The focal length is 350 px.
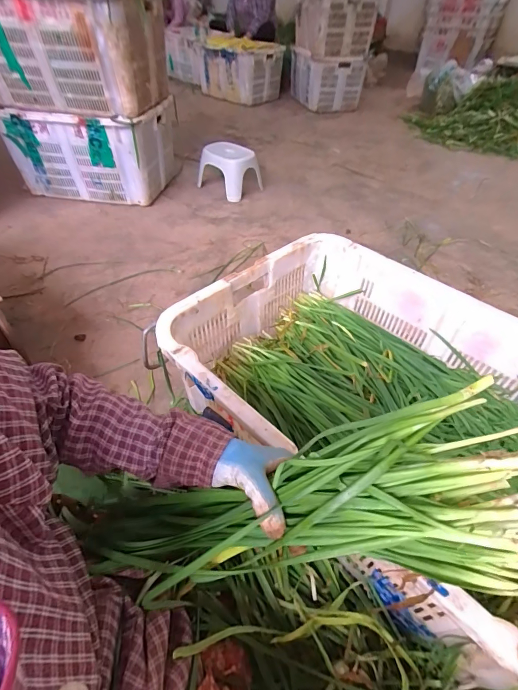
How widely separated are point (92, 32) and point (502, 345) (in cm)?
135.4

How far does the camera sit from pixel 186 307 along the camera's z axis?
0.603m

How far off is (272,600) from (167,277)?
1.015 meters

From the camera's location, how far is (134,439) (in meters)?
0.362

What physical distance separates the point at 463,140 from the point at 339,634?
110.72 inches

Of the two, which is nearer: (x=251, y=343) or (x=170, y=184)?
(x=251, y=343)

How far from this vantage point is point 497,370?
648 millimetres

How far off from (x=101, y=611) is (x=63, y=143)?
5.008ft

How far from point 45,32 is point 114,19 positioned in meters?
0.199

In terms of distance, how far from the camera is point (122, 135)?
1291 mm

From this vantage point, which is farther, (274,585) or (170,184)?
(170,184)

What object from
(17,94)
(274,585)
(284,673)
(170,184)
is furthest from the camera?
(170,184)

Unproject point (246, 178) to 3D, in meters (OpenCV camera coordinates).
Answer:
(-0.059, -0.811, 1.722)

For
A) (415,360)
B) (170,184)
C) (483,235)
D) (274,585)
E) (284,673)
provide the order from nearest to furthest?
(284,673) < (274,585) < (415,360) < (483,235) < (170,184)

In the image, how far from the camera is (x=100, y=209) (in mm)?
1528

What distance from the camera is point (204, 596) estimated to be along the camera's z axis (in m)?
0.428

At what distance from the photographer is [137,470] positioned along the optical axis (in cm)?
35.7

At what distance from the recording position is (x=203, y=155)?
63.51 inches

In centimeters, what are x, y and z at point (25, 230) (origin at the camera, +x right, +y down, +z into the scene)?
(-92.8, -45.4, 140.1)

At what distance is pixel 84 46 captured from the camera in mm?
1062

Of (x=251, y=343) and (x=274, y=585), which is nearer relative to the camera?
(x=274, y=585)

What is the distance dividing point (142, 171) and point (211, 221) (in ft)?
1.089

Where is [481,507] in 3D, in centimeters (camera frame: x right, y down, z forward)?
(16.4, 12.0, 26.0)
